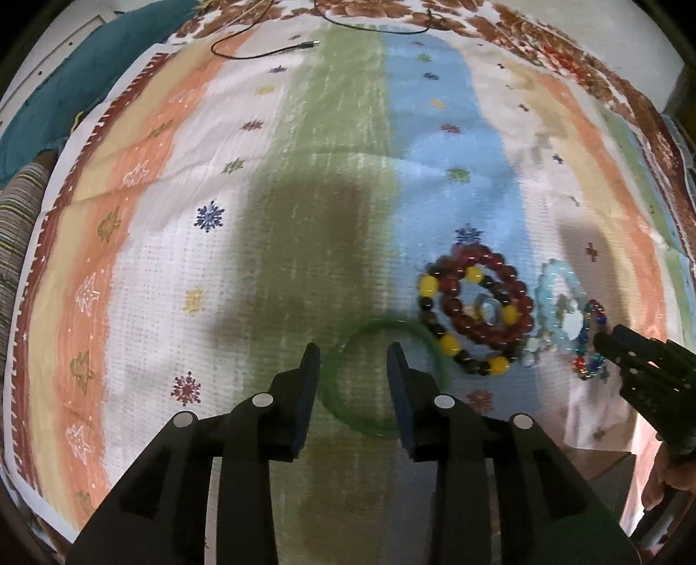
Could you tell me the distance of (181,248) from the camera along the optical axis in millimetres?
159

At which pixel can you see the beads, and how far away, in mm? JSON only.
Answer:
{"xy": [474, 308], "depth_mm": 165}

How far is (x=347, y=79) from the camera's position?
0.232m

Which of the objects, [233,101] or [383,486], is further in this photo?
[233,101]

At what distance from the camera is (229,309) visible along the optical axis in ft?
0.496

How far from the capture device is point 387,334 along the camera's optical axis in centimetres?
15.6

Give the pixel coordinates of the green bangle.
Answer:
(383, 378)

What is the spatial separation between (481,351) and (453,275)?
0.177 ft

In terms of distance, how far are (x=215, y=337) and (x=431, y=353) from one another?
0.436ft

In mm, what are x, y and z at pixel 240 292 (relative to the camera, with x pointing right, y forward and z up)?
(-69, 155, -4)

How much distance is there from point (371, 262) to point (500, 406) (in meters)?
0.131

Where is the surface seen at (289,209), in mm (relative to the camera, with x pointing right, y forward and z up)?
(-42, 172, 53)

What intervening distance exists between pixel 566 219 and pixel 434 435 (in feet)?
0.783

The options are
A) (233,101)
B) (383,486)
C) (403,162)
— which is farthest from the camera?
(233,101)

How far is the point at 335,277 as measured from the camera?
6.46 inches

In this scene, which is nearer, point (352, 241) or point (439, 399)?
point (439, 399)

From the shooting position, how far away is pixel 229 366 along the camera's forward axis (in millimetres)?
142

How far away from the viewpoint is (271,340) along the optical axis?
149 mm

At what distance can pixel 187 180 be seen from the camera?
18.1cm
